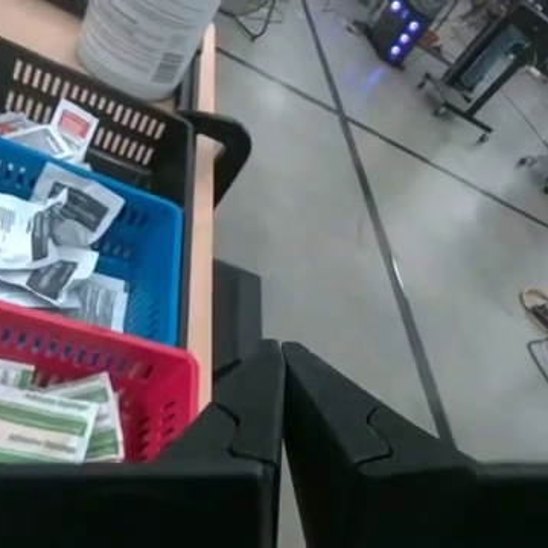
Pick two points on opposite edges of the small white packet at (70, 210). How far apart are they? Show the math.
Actual span: about 4.2 cm
Edge pixels: (56, 239), (87, 178)
Span in the image = sqrt((87 - 56)^2 + (239 - 178)^2) = 68 px
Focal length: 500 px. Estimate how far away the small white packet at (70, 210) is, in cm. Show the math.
Depth = focal length * actual span / span in the image = 500 * 4.2 / 68 = 30.9 cm
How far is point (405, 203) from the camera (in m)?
2.868
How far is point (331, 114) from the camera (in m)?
3.147
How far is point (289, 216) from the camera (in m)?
2.172
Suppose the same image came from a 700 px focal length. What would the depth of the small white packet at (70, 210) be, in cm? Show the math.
Depth = focal length * actual span / span in the image = 700 * 4.2 / 68 = 43.2 cm
